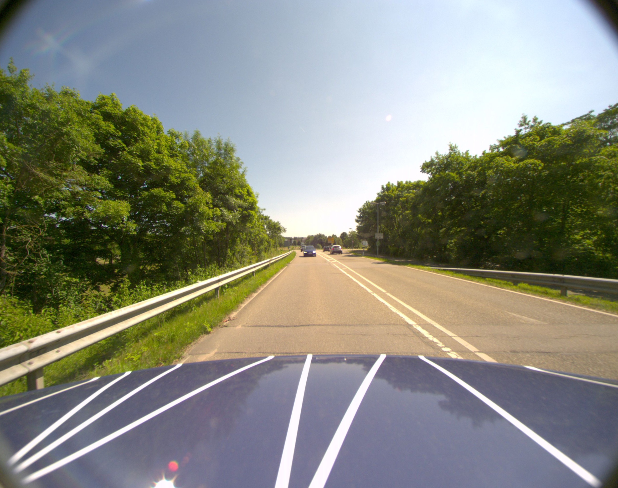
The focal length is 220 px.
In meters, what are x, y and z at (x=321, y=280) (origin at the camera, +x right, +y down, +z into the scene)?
(0.52, 1.51, 9.51)

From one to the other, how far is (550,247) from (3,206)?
845 inches

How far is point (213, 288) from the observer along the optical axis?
5.85 m

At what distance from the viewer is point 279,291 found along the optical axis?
7970 mm

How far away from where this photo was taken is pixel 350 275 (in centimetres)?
1079

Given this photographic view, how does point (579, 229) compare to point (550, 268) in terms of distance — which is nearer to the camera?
point (579, 229)

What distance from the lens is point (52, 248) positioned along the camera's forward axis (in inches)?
330

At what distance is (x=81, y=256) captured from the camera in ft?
42.1

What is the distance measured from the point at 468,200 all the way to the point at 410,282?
40.7 ft

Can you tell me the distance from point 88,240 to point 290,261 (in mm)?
14452

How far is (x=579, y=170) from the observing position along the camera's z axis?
1041cm

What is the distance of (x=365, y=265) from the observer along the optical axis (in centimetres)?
1529

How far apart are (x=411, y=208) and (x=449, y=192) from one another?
5974 mm

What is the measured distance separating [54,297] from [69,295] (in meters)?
0.44

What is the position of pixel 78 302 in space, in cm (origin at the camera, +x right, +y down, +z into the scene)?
(-924, 222, 866)

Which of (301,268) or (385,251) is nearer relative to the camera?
(301,268)

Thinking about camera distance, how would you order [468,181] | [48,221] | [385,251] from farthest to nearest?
[385,251], [468,181], [48,221]

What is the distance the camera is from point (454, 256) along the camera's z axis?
64.3 feet

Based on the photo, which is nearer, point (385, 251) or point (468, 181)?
point (468, 181)

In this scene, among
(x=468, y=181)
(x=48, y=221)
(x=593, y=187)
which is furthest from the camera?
(x=468, y=181)

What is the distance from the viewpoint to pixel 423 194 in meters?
18.9

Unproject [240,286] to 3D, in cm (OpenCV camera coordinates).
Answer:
(-274, 157, 853)

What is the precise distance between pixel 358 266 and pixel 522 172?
9831mm
